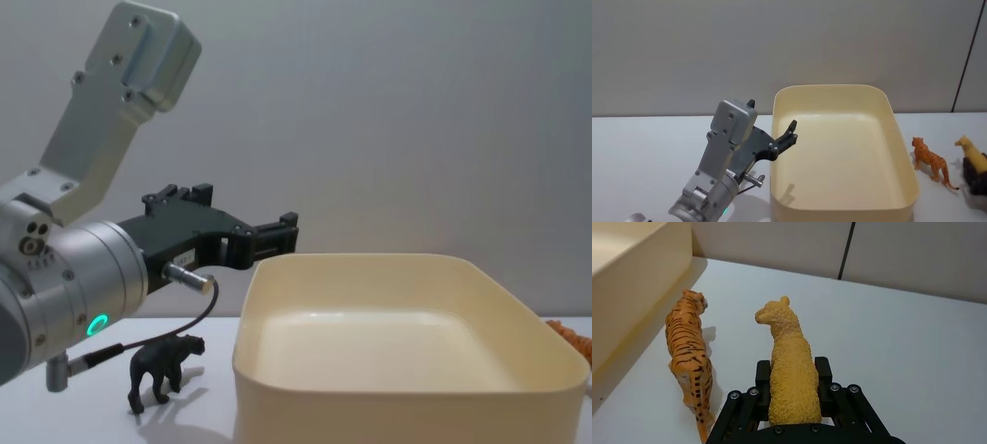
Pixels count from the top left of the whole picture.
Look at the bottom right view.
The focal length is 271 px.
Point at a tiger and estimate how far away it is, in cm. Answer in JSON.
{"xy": [691, 351], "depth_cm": 16.9}
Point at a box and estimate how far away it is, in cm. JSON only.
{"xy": [629, 236], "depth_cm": 35.0}
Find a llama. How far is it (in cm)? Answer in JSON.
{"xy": [789, 373], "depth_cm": 15.3}
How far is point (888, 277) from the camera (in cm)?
36.6
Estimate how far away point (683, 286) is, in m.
0.308
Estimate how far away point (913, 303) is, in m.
0.348
